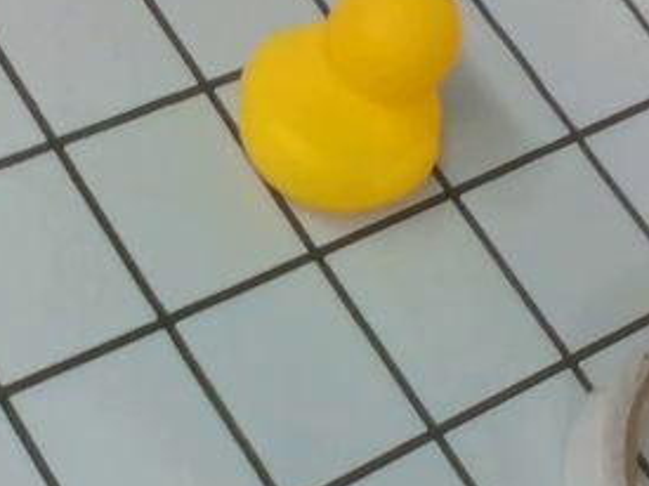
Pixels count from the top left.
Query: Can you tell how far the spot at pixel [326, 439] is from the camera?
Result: roughly 11.9 inches
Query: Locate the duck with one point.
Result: [350, 90]
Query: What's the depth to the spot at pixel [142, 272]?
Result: roughly 12.2 inches
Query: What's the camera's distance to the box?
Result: not in the image
